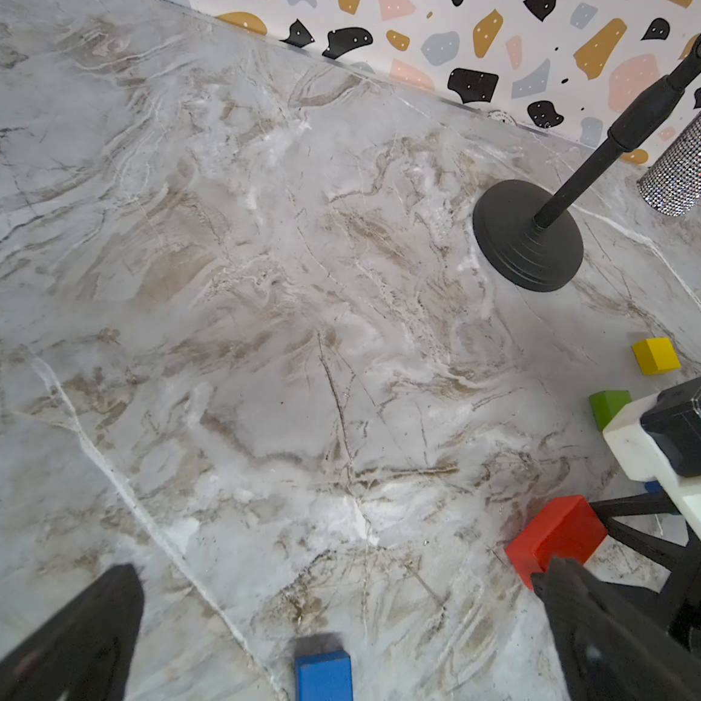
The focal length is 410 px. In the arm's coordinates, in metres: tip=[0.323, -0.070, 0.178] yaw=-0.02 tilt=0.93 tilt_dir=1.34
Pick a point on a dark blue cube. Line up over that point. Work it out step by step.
Dark blue cube: pixel (324, 667)
Spot straight below the gripper: (266, 574)
Offset right in the picture ≈ 0.034 m
Offset up in the picture ≈ -0.043 m
Picture right, in the arm's axes = (cos(yaw), sin(yaw)) = (cos(-0.02), sin(-0.02)) = (1.000, -0.020)
Picture up, in the arm's axes = (-sin(yaw), cos(yaw)) = (0.020, 1.000)
Move = offset right * picture right + offset up * picture up = 0.034 * (1.000, -0.020) + (-0.043) * (0.020, 1.000) = (0.033, -0.044) m
Goal = tip + move = (0.323, -0.070) + (0.033, -0.044) = (0.356, -0.114) m
Distance to move = sqrt(0.033^2 + (-0.044)^2) = 0.055 m
Lined up already (within 0.02 m)? 0.055 >= 0.02, so no
